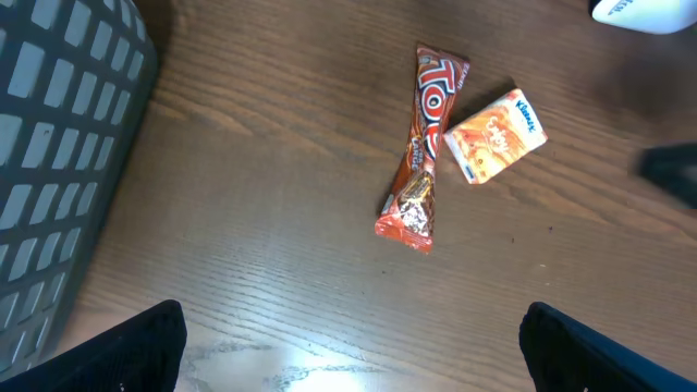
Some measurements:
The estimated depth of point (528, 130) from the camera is 30.1 centimetres.
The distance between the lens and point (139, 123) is 31.7 centimetres.
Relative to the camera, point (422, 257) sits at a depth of 32.8 centimetres.
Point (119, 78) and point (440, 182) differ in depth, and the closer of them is point (119, 78).
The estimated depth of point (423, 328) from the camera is 32.9 centimetres.
